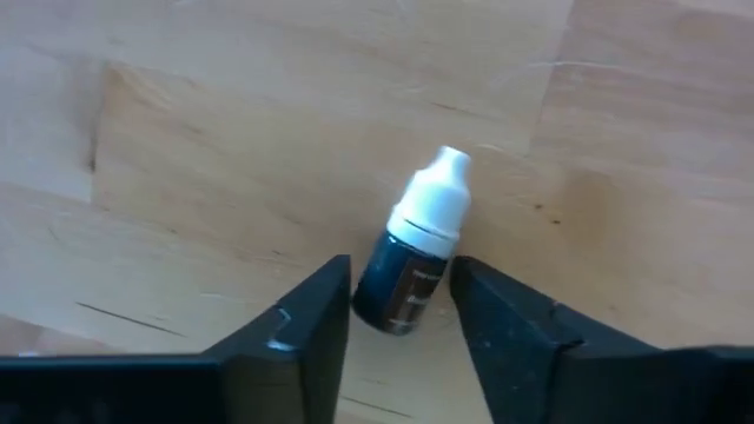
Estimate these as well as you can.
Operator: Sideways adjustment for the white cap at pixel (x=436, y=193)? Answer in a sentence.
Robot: It comes to 0.3 centimetres right.
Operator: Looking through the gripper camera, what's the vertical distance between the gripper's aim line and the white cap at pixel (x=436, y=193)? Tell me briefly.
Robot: 3.0 centimetres up in the wrist view.
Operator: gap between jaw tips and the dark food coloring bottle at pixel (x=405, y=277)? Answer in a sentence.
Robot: It's 2.4 centimetres.
